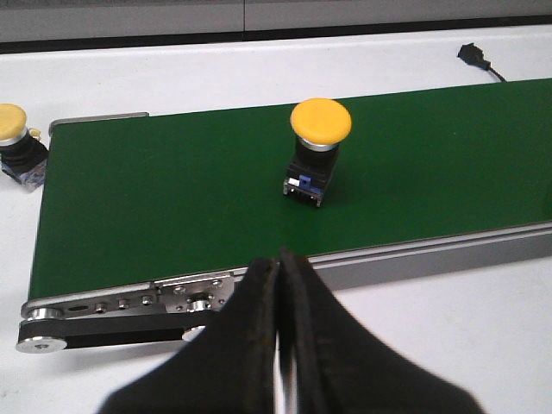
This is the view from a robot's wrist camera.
Could you check which is nearer to the camera, the yellow button at (321, 120) or the small black plug at (470, 53)?
Answer: That's the yellow button.
How wide does the yellow button at (321, 120) measure (mm)?
Answer: 37 millimetres wide.
how far between the yellow button at (321, 120) and the green conveyor belt at (156, 197)
(in mm)
Answer: The distance is about 138 millimetres.
